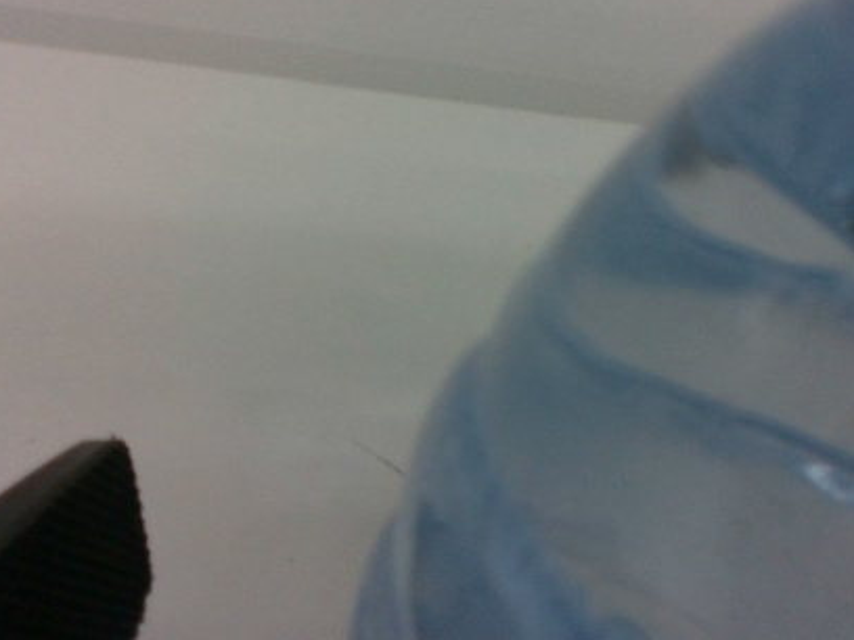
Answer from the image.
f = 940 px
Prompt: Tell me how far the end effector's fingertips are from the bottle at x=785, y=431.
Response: 105 millimetres.

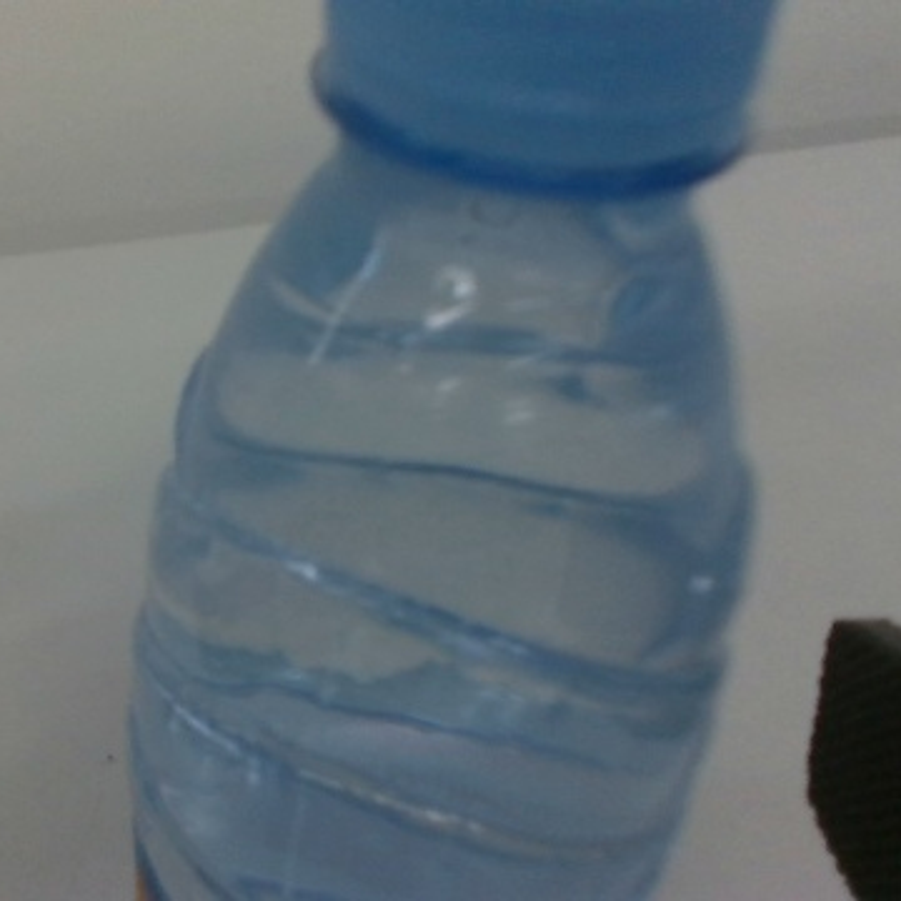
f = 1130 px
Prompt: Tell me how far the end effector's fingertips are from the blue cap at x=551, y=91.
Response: 331 millimetres.

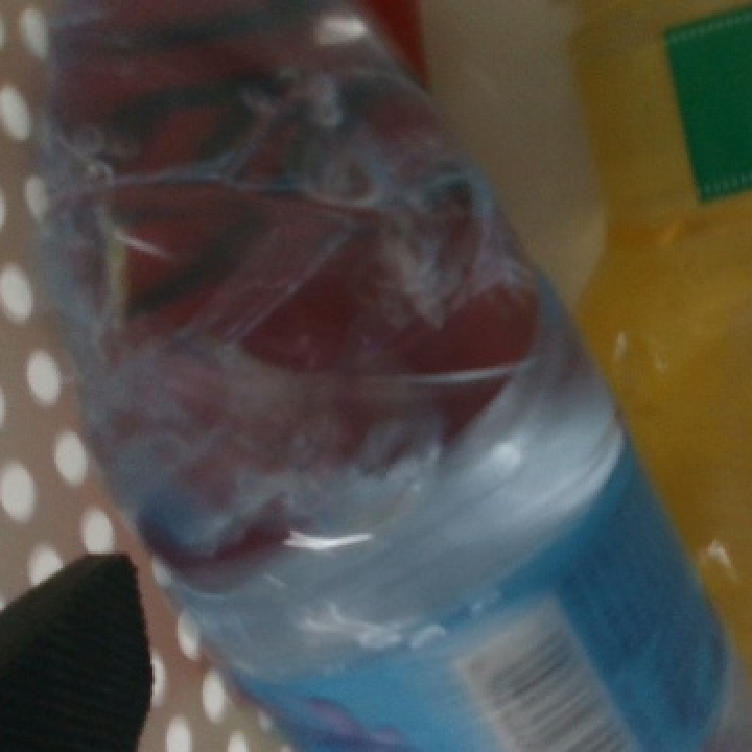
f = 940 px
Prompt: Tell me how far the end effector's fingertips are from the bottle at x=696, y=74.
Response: 144 millimetres.

